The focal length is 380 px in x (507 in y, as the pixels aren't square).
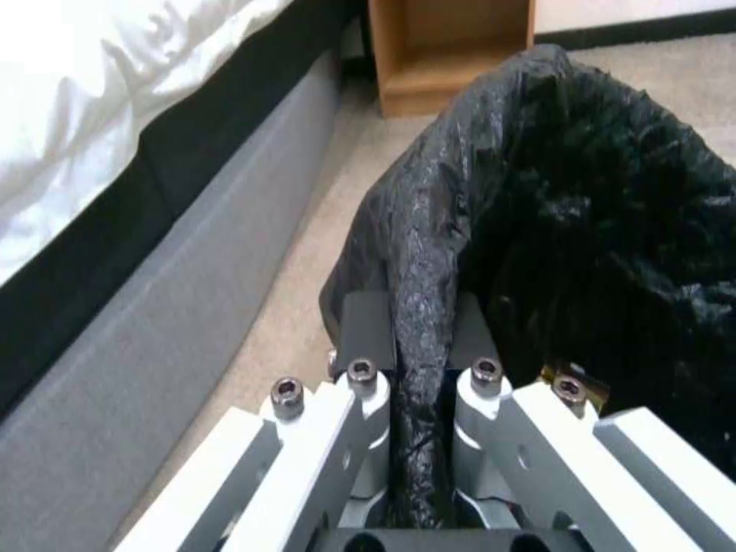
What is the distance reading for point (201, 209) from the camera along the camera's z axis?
549mm

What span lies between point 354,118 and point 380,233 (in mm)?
1041

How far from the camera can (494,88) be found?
0.455 feet

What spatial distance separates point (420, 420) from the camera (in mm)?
101

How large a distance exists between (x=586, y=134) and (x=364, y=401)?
133 millimetres

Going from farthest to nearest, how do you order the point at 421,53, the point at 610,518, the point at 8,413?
the point at 421,53, the point at 8,413, the point at 610,518

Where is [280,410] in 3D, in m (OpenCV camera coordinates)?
(-0.023, 0.025, 0.093)

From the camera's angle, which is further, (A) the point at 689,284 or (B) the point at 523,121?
(A) the point at 689,284

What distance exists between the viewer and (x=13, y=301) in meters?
0.33

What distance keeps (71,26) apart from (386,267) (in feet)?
1.23

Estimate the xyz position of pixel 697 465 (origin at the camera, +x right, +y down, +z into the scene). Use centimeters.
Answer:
(6.3, 2.7, 7.2)

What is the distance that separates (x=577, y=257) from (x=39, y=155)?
1.368 feet

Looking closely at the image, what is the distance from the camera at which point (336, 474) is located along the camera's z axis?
0.08 meters

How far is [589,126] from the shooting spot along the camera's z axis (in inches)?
6.26

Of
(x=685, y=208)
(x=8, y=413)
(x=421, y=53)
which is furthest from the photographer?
(x=421, y=53)

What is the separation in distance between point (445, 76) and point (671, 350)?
947 millimetres

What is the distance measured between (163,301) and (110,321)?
6.7 cm

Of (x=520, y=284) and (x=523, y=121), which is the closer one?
(x=523, y=121)

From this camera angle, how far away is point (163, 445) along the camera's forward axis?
1.648 ft

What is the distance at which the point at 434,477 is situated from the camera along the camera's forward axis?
99 mm

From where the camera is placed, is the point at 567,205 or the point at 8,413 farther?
the point at 8,413

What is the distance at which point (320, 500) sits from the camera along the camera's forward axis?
7.5 centimetres

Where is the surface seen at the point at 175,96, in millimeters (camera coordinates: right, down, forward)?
(-245, -171, 469)
